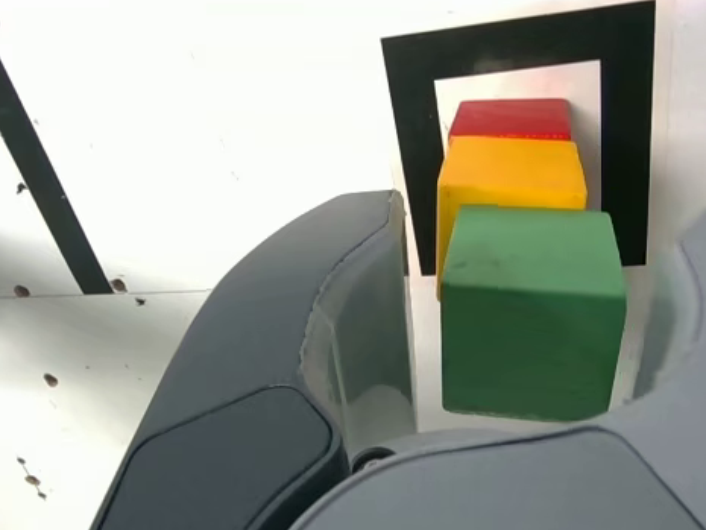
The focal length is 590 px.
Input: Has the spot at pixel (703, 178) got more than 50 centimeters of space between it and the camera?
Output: nope
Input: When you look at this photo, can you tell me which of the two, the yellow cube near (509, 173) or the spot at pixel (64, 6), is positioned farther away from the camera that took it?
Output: spot at pixel (64, 6)
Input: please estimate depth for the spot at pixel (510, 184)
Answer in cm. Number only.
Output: 15.9
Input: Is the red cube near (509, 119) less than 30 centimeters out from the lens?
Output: yep
